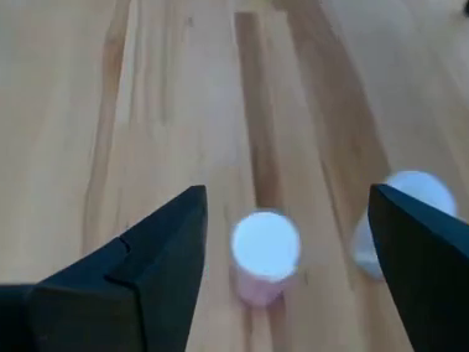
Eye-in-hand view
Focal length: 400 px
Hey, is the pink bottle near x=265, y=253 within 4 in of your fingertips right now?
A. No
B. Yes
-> B
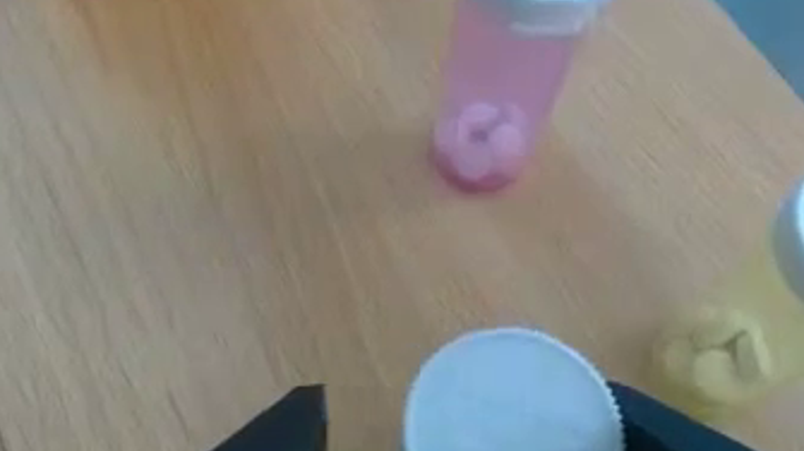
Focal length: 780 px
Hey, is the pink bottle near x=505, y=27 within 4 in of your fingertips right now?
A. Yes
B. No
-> A
